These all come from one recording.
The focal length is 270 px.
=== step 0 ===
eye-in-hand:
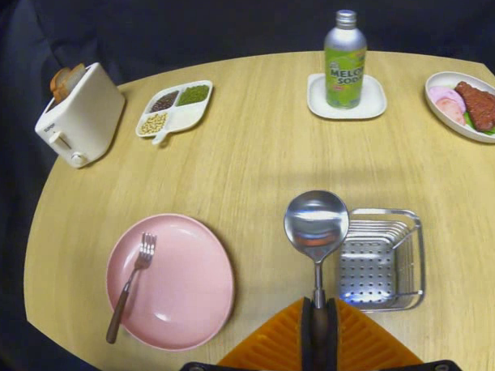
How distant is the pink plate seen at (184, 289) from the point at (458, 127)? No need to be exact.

50 cm.

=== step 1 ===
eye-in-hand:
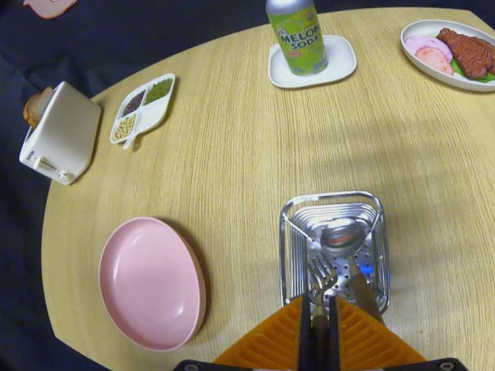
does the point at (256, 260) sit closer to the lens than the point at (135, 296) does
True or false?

True.

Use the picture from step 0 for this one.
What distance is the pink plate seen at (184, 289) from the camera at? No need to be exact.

32 cm.

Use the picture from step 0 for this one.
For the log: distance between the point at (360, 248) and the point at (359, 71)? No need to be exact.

30 cm.

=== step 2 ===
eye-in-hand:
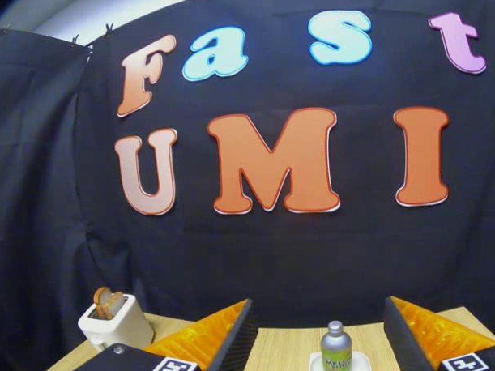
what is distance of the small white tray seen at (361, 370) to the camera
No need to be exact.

41 cm.

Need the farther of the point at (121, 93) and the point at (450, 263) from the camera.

The point at (121, 93).

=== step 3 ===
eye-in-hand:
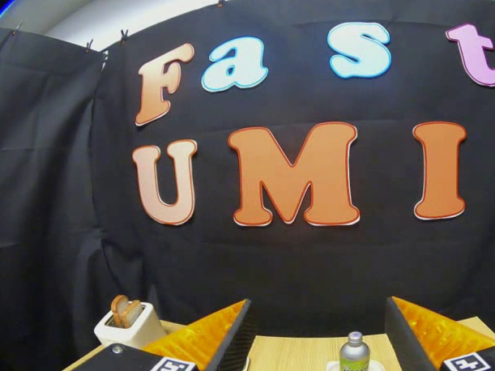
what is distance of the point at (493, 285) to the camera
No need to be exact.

52 cm.

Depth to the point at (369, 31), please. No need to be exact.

62 cm.

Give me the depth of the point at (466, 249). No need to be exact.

56 cm.

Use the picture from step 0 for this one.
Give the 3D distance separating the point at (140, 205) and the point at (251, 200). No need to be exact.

20 cm.

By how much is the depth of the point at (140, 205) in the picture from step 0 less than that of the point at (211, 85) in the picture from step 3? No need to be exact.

38 cm.

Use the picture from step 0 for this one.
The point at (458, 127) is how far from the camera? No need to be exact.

32 cm.

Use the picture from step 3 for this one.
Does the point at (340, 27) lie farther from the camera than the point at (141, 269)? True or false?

False.

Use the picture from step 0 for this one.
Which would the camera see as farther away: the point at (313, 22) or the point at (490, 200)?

The point at (313, 22).

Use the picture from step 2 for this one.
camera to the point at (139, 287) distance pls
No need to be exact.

103 cm.

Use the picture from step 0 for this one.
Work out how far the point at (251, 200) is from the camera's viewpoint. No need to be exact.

37 cm.

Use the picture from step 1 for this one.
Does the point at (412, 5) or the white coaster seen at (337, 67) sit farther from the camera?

The point at (412, 5).

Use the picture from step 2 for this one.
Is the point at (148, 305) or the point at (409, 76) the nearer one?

The point at (409, 76).

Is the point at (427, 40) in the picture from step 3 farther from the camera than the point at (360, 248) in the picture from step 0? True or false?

True.

